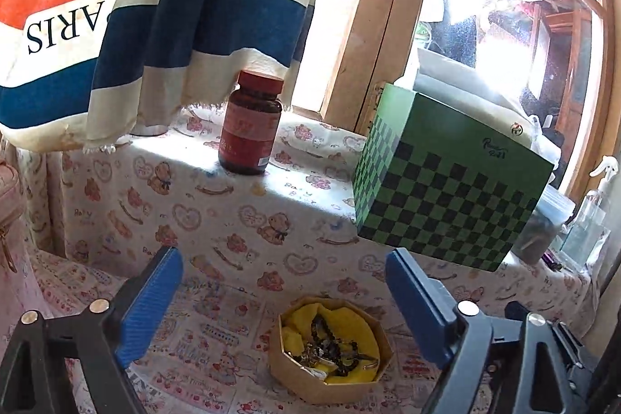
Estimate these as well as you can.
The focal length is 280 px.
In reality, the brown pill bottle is 2.1 inches wide.
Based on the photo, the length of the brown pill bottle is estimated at 4.1 inches.
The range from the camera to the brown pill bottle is 10.3 inches.
